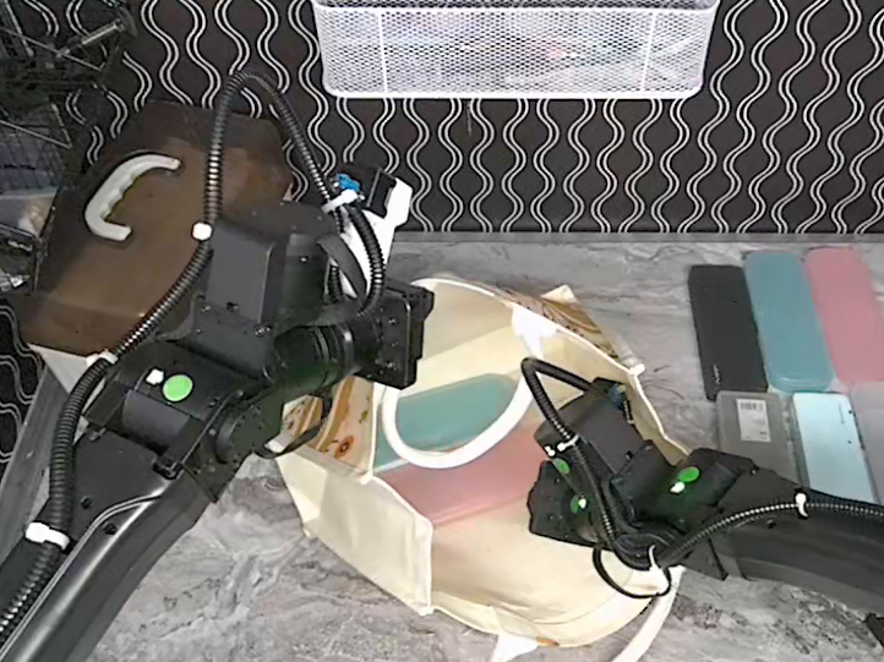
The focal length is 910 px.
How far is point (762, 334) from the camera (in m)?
1.106
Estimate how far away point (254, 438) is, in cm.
50.5
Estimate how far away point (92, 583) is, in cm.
43.9
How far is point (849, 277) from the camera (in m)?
1.178
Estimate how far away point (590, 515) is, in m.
0.724
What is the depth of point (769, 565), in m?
0.580
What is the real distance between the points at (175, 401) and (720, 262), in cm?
88.5
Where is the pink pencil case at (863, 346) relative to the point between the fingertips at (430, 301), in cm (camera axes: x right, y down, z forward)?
50.8, 4.1, 40.2
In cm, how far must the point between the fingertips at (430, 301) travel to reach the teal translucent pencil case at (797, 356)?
56.1
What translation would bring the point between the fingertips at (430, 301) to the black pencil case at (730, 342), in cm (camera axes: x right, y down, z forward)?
34.5, 3.5, 40.1
